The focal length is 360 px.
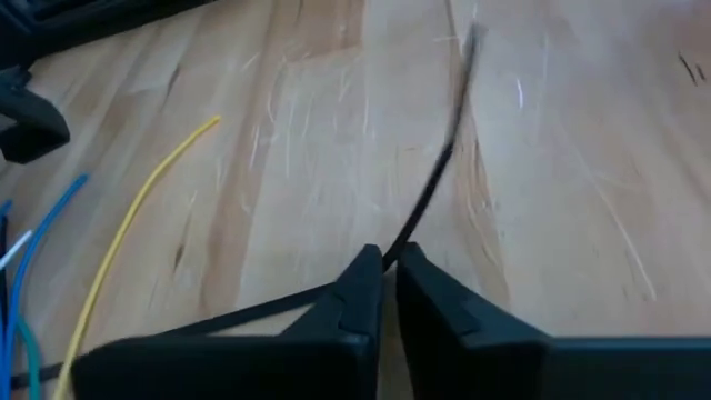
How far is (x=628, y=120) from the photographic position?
107 millimetres

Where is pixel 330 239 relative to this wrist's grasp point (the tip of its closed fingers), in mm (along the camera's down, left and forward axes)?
(-6, 19, 8)

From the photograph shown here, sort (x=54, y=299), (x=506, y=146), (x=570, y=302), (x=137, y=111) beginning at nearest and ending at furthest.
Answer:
(x=570, y=302) → (x=506, y=146) → (x=54, y=299) → (x=137, y=111)

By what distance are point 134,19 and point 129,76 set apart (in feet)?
0.256

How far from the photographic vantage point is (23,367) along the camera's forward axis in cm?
12.8

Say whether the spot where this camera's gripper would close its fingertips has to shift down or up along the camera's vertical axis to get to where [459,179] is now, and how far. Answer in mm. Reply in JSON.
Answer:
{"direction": "up", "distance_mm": 25}

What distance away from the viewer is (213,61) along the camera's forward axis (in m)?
0.205

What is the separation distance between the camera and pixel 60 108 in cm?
23.6

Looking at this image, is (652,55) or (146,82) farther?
(146,82)

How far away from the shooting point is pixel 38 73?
0.285 metres

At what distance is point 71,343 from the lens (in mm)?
126

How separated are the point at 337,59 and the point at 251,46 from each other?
0.062 m

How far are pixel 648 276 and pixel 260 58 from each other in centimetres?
18.5

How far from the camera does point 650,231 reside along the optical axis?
3.51 inches

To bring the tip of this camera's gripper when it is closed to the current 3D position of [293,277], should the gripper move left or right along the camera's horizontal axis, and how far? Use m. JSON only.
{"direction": "left", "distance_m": 0.030}

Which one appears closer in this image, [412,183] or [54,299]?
[412,183]

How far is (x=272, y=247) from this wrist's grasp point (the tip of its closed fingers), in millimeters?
41

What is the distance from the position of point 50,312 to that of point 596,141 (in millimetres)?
204

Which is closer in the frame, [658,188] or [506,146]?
[658,188]

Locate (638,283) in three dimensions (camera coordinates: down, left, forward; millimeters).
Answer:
(20, -67, 84)

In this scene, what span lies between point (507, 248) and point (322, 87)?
0.106m

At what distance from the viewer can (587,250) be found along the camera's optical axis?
0.091 meters

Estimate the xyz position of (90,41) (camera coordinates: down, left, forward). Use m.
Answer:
(-0.127, 0.213, 0.286)

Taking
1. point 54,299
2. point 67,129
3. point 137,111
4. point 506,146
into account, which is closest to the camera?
point 506,146

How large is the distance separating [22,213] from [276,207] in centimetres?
15.1

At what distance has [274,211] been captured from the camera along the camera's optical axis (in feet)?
0.427

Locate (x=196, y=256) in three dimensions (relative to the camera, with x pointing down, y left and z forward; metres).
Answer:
(0.021, 0.058, 0.130)
